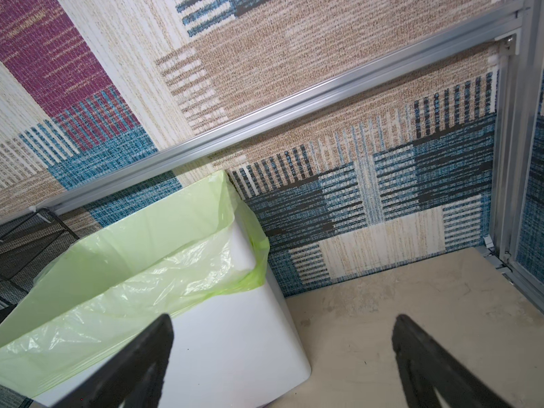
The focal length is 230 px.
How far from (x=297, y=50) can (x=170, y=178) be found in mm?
304

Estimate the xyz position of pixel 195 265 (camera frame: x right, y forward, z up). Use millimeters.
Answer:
(-76, 237, -58)

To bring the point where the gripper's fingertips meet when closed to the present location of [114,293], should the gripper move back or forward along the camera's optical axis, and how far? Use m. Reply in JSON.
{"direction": "forward", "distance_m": 0.139}

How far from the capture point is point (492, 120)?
14.03 inches

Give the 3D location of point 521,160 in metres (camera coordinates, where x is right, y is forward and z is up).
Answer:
(0.404, 0.350, 0.066)

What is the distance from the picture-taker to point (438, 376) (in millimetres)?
67

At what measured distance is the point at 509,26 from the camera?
273mm

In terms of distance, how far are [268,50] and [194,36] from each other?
10.5 cm

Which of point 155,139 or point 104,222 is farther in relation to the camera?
point 104,222

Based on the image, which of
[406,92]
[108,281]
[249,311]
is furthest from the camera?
[108,281]

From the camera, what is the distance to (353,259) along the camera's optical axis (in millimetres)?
510

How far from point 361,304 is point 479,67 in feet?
1.386

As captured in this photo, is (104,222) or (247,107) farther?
(104,222)

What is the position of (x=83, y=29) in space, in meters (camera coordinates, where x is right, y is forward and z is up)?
(-0.260, 0.330, 0.226)

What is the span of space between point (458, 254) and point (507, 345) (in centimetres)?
17.1

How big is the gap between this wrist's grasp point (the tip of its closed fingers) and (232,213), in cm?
17.8

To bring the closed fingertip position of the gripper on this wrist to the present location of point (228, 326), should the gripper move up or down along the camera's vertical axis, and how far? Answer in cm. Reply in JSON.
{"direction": "down", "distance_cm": 9.4}

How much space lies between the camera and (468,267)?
42.4 centimetres

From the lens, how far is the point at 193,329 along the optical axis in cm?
27.9

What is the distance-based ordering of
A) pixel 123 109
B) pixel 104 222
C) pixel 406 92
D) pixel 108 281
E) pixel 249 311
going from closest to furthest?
pixel 249 311
pixel 406 92
pixel 123 109
pixel 108 281
pixel 104 222

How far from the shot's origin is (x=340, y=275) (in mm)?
533

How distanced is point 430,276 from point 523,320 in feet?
0.436

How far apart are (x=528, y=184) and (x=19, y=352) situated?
0.699 meters

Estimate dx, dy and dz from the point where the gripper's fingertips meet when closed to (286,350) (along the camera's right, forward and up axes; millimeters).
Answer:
(18, 250, -155)

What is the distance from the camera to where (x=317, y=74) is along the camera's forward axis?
1.128 ft

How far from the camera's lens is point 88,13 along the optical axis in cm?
32.0
